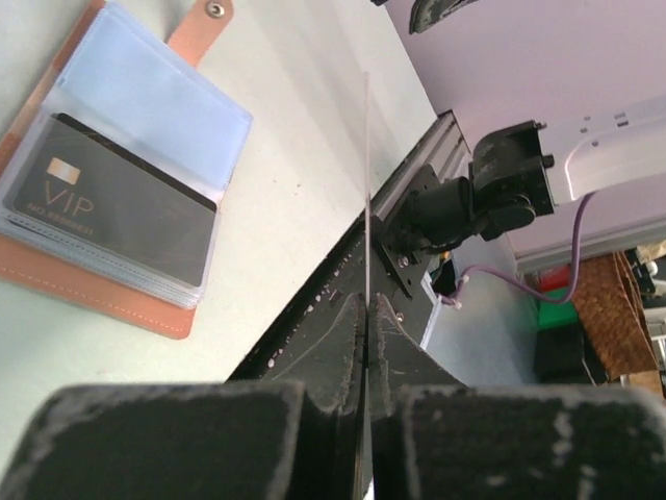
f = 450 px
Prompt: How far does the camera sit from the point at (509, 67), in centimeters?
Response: approximately 64.4 cm

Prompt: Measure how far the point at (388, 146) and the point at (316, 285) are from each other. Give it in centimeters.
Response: approximately 22.7 cm

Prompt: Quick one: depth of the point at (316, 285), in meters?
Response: approximately 0.332 m

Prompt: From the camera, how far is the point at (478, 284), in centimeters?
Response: approximately 59.3 cm

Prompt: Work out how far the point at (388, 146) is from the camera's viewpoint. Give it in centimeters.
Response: approximately 49.4 cm

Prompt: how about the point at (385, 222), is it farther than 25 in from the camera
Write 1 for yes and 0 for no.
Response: 0

